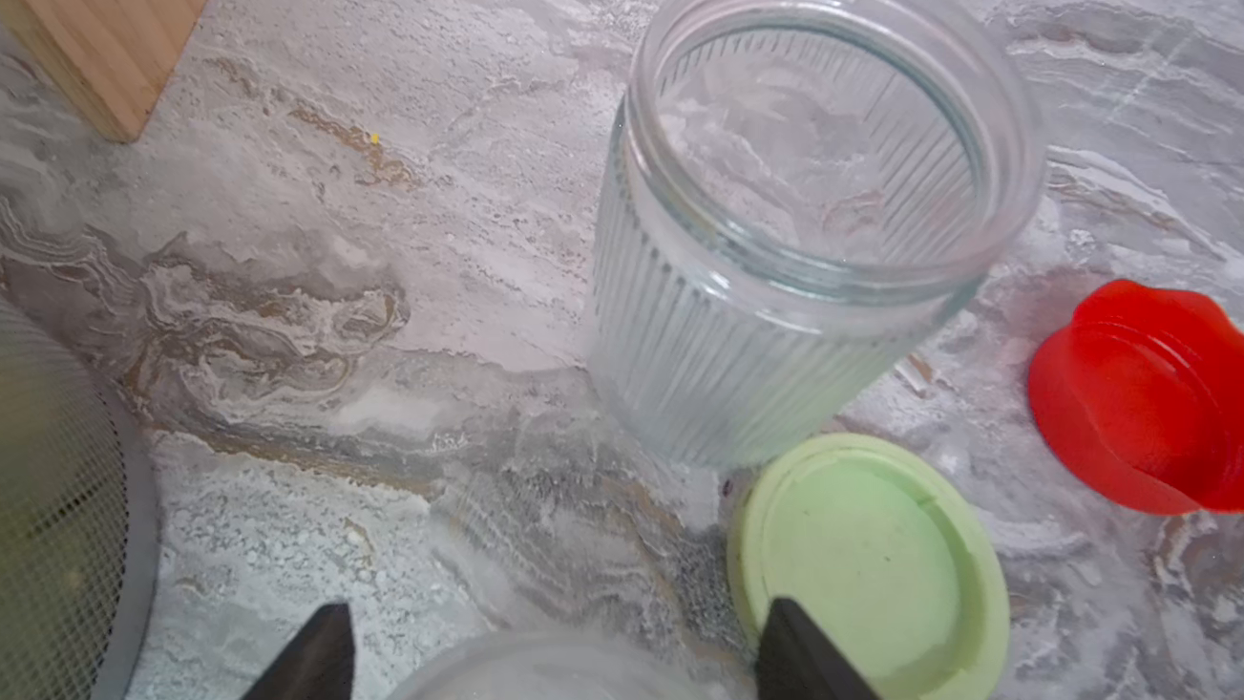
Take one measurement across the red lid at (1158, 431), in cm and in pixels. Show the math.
True size: about 7.4 cm
Edges: (1106, 496), (1240, 332)
Size in pixels = sqrt((1240 - 1106)^2 + (496 - 332)^2) = 212 px
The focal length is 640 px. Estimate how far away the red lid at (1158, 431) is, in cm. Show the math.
Distance = focal length * true size / size in pixels = 640 * 7.4 / 212 = 22.3 cm
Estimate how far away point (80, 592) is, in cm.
16.7
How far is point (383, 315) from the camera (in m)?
0.24
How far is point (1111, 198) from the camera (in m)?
0.28
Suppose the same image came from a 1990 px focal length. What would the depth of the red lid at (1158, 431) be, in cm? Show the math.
Distance = focal length * true size / size in pixels = 1990 * 7.4 / 212 = 69.5 cm
